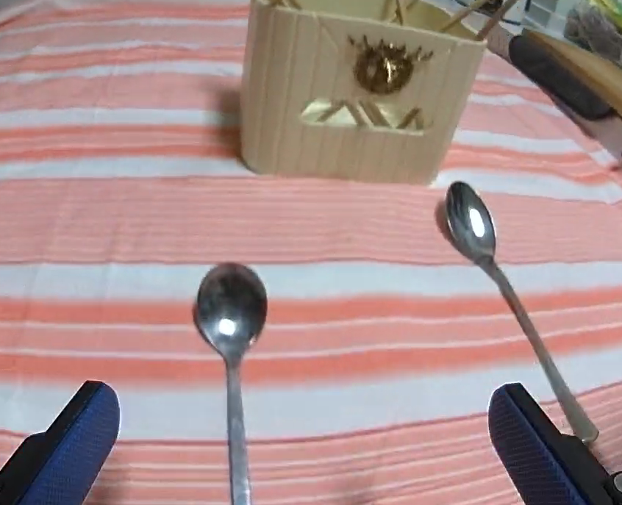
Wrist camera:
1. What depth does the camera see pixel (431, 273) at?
28.2 cm.
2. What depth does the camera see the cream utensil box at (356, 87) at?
28.2 cm.
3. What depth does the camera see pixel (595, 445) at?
20.3 cm.
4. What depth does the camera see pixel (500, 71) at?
62.8 cm.
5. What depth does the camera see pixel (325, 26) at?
25.0 cm.
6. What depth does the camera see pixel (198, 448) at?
17.8 cm.
